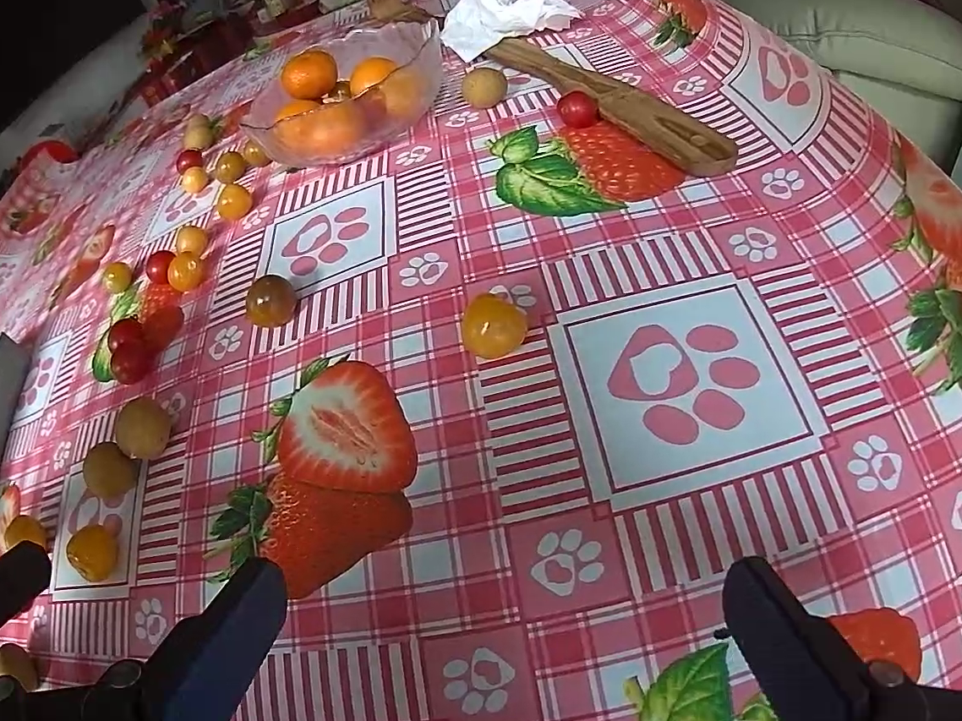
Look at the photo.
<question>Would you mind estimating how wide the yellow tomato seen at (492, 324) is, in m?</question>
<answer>approx. 0.022m</answer>
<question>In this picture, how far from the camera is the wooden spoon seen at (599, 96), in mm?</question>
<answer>approx. 231mm</answer>
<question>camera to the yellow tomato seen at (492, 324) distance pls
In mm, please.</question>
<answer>approx. 162mm</answer>
